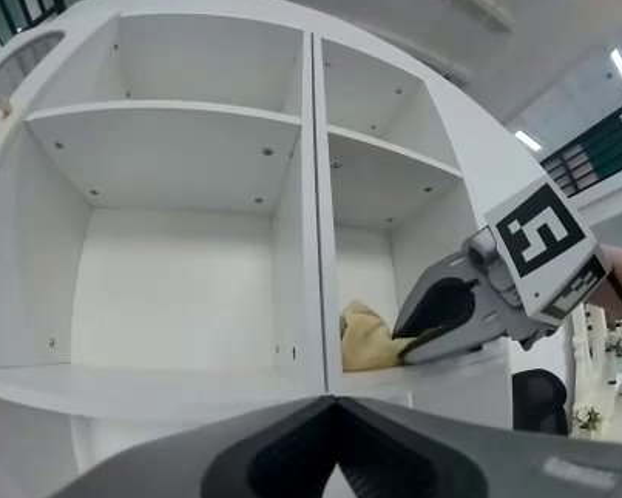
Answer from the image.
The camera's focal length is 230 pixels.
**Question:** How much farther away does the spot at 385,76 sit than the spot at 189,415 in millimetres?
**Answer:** 317

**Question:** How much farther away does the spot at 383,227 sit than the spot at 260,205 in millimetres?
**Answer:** 98

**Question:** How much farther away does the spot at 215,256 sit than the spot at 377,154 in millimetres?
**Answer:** 103

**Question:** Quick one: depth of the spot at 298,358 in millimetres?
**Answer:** 215

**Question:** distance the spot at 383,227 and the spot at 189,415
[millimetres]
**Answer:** 518

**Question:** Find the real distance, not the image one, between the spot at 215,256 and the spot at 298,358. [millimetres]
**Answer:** 287

